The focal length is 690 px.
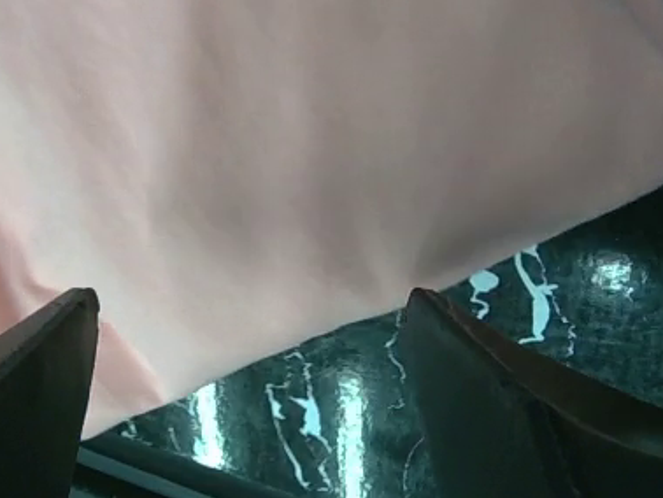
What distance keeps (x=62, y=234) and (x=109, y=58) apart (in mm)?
57

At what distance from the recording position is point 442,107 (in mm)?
138

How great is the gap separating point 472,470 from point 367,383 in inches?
3.90

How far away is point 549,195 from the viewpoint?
0.466 feet

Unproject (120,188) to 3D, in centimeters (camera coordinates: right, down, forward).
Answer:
(-5.3, -1.5, 16.7)

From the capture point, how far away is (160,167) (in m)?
0.160

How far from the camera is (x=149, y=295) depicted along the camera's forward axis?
184 mm

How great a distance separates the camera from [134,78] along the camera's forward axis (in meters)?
0.151

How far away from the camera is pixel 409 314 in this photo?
0.155m

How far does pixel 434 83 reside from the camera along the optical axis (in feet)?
0.447

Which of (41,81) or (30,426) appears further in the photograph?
(41,81)

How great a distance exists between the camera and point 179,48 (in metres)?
0.144

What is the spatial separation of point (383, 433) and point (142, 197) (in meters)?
0.106

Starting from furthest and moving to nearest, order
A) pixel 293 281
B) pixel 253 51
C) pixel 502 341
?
pixel 293 281 → pixel 253 51 → pixel 502 341

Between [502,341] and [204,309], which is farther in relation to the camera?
[204,309]

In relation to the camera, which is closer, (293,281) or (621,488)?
(621,488)

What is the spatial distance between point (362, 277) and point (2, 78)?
0.103 meters

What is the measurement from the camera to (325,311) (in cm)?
17.2

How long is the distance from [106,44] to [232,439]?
5.92 inches

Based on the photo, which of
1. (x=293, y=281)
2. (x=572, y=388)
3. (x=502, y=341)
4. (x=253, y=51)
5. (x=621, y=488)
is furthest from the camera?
(x=293, y=281)

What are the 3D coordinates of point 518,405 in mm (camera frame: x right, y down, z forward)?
(24, 20, 92)

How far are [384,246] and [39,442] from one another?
8.4 centimetres

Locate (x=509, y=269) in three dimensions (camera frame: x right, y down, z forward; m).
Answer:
(0.043, 0.005, 0.176)
